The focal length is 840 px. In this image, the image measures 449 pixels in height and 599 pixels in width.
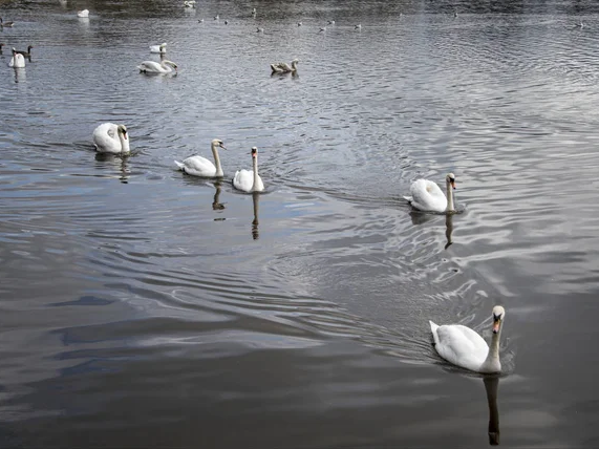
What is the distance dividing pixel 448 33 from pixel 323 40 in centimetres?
722

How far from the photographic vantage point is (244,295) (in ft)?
38.0

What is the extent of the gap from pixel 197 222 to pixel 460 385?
715 cm

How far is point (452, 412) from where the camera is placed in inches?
347

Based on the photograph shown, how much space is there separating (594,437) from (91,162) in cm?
1434

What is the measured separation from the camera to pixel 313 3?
72246 mm

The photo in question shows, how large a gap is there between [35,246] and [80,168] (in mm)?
6128

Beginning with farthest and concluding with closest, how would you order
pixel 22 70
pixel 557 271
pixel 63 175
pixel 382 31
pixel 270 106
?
pixel 382 31 > pixel 22 70 > pixel 270 106 > pixel 63 175 > pixel 557 271

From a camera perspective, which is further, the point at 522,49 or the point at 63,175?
the point at 522,49

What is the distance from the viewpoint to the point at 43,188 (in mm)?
17195

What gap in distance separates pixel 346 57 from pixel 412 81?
7930 mm

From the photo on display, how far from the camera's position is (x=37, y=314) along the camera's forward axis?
10.8 metres

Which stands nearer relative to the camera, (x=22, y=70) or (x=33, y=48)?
(x=22, y=70)

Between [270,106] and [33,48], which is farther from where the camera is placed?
[33,48]

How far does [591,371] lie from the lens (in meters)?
9.77

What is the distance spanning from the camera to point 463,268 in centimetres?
1297

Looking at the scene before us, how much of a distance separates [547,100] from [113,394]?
68.9 ft

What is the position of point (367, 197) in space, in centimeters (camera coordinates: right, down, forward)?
(137, -54, 1687)

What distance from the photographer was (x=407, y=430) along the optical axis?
8511mm

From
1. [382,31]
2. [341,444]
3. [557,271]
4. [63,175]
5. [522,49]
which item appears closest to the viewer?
[341,444]

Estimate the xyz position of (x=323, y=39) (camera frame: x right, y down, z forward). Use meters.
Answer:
(1.34, -10.25, 46.65)

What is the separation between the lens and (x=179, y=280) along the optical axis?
12.0 m

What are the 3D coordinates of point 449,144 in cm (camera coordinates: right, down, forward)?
(382, -204, 2145)
